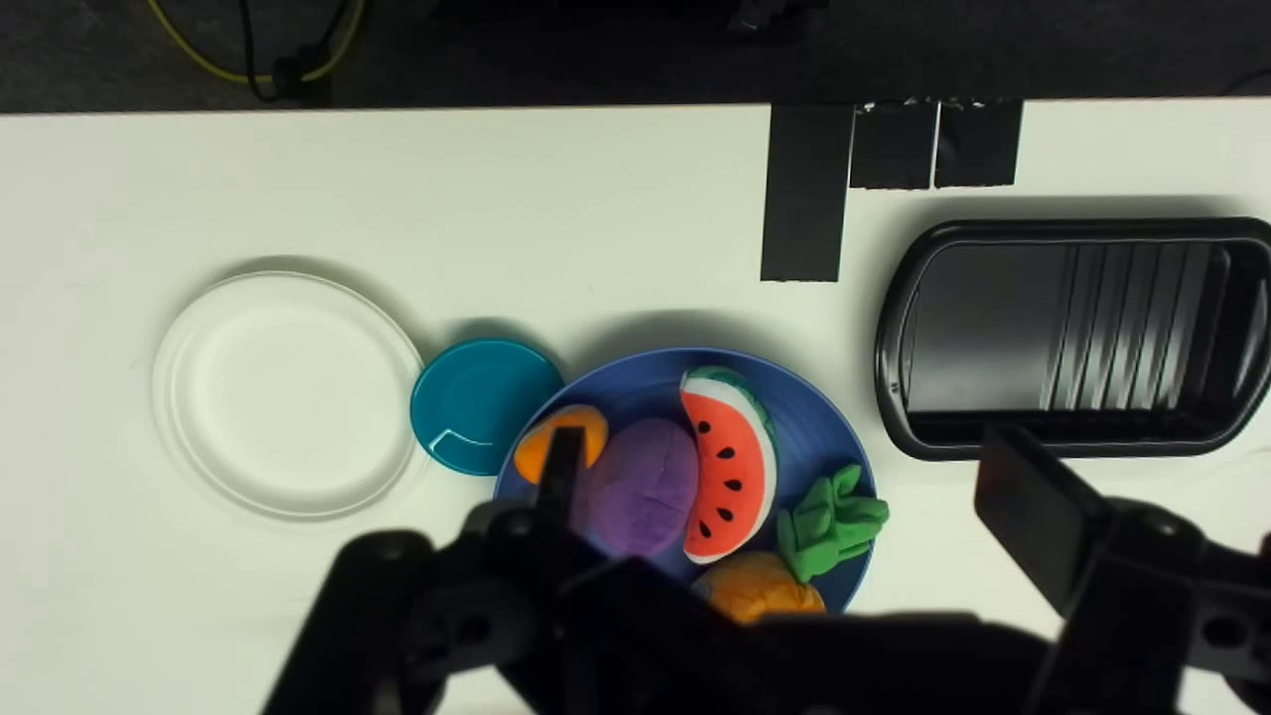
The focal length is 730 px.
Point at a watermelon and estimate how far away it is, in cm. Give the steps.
Position in the image: (720, 477)
Endpoints: (699, 466), (777, 465)
Span in pixels = sqrt((777 - 699)**2 + (466 - 465)**2) = 78 px
Actual span ~ 4.7 cm
Depth = focal length * actual span / span in pixels = 730 * 4.7 / 78 = 44.0 cm
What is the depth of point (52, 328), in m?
0.460
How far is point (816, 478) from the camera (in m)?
0.498
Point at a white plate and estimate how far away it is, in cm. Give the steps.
Position in the image: (289, 397)
Endpoints: (151, 395), (410, 395)
Span in pixels = 410 - 151 = 259 px
Actual span ~ 16.0 cm
Depth = focal length * actual span / span in pixels = 730 * 16.0 / 259 = 45.1 cm
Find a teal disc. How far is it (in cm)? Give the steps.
Position in the image: (483, 402)
Endpoints: (433, 458), (519, 342)
Span in pixels = sqrt((519 - 433)**2 + (458 - 342)**2) = 144 px
Actual span ~ 9.6 cm
Depth = focal length * actual span / span in pixels = 730 * 9.6 / 144 = 48.7 cm
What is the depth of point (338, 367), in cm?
47.0
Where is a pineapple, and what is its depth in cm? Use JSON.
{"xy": [760, 589], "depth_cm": 45.8}
